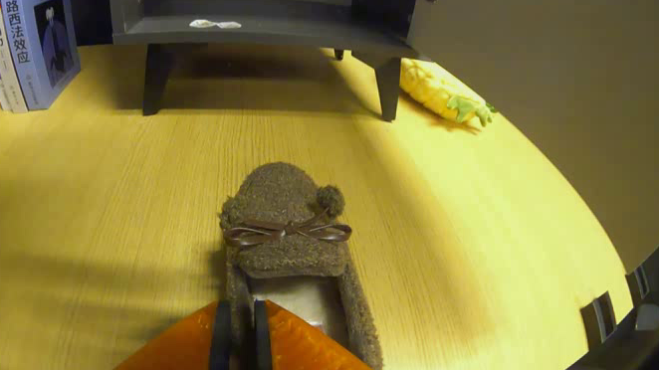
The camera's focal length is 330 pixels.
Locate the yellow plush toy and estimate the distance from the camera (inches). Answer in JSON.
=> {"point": [444, 93], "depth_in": 17.1}
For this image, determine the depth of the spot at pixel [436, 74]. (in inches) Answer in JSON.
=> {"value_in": 17.3}
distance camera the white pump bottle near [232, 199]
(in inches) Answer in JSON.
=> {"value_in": null}
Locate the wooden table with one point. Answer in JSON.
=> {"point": [51, 216]}
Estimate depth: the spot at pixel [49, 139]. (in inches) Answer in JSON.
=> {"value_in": 10.2}
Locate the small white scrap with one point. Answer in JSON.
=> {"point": [208, 24]}
